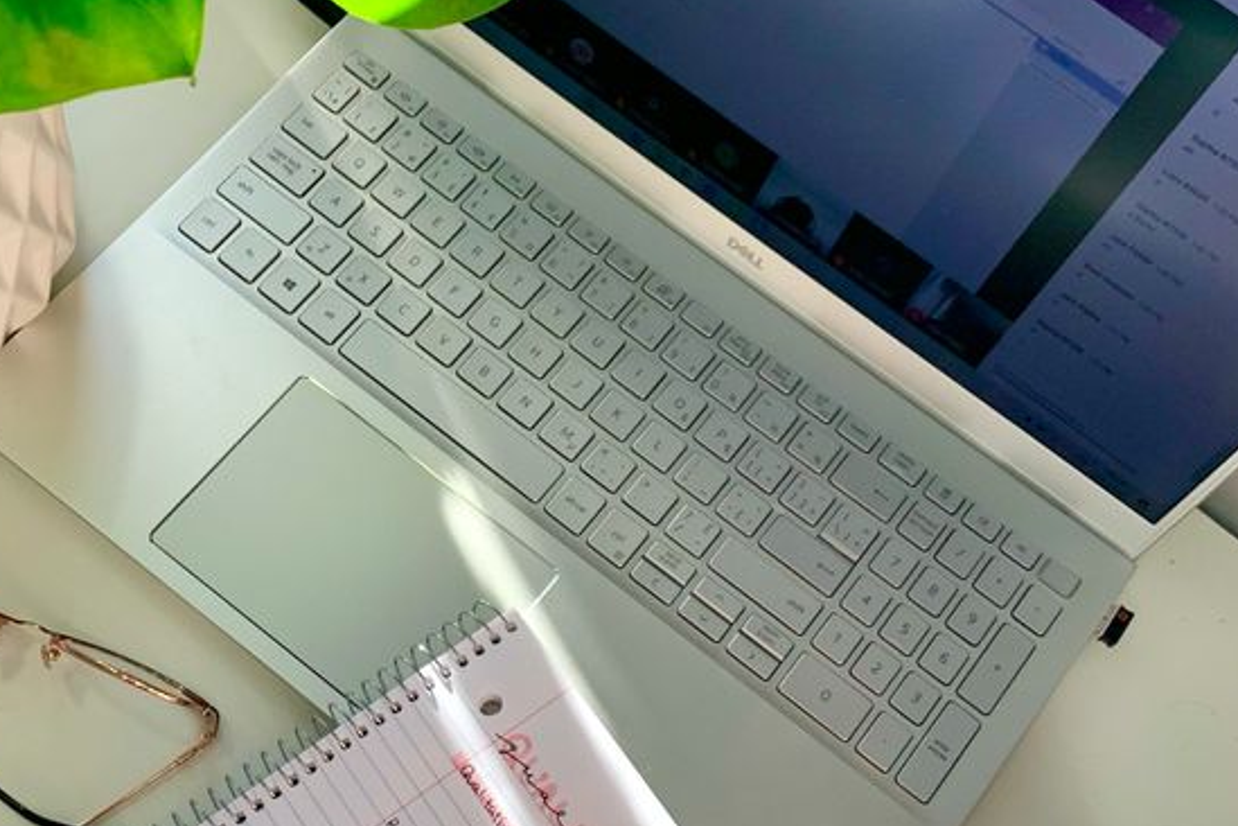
[request] Camera distance of the laptop keyboard? No need to be exact.
[reply] 85 cm.
[request] Report the depth value at the eyeglasses. No need to be exact.
[reply] 79 cm.
[request] Depth reading at the spot at <747, 592>? No need to be exact.
[reply] 83 cm.
[request] How much distance separates the camera from the spot at <758, 321>? No need to be exact.
[reply] 87 cm.
[request] Looking at this photo, what's the depth of the spot at <409, 249>? No need to be exact.
[reply] 86 cm.
[request] Where along the depth axis is the spot at <1236, 806>, counting from the camera? No need to be exact.
[reply] 83 cm.
